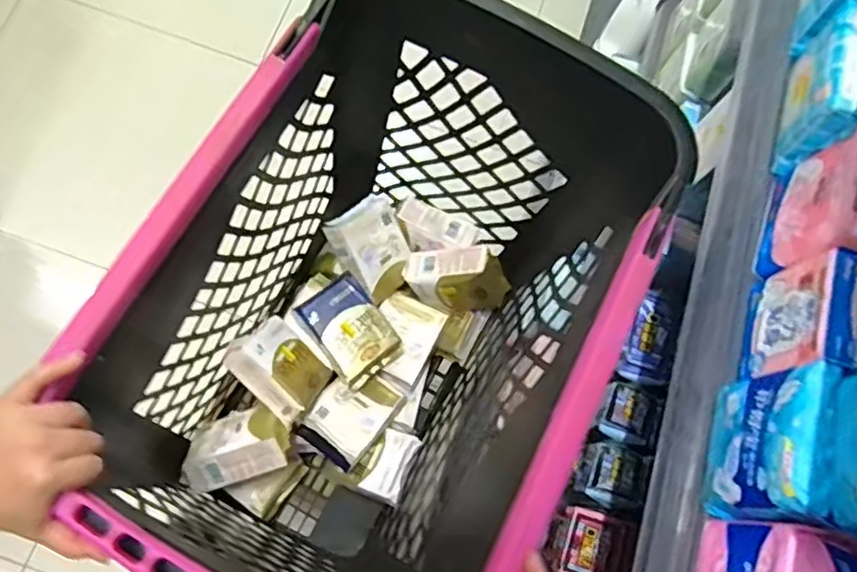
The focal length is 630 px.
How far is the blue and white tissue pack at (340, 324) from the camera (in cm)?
81.2
